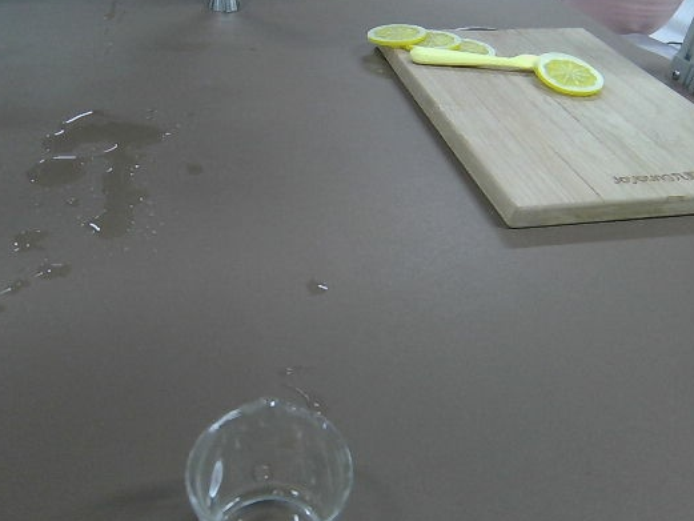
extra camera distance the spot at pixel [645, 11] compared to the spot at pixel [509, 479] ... 70.0 cm
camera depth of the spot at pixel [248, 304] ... 32.7 cm
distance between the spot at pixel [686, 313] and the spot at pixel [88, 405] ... 31.9 cm
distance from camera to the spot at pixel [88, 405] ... 26.8 cm
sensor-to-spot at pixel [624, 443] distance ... 27.8 cm
